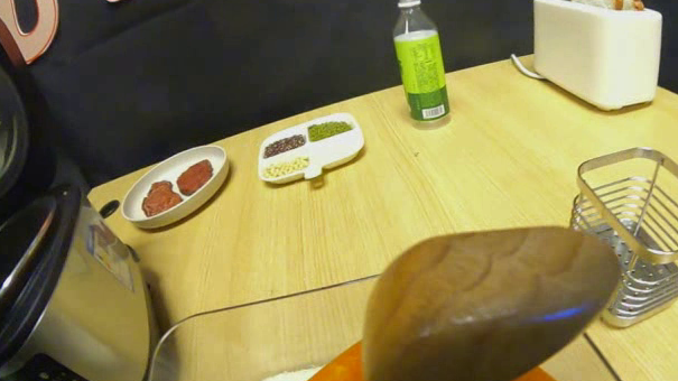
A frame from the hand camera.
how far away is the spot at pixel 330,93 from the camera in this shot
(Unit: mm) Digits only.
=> 670
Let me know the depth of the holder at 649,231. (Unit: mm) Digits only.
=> 214
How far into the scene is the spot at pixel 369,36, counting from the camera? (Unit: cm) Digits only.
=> 60.5
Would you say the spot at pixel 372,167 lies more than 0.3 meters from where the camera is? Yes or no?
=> yes
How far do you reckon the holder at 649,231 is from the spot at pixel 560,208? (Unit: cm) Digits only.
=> 8.8
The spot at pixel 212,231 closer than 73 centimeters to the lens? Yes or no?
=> yes
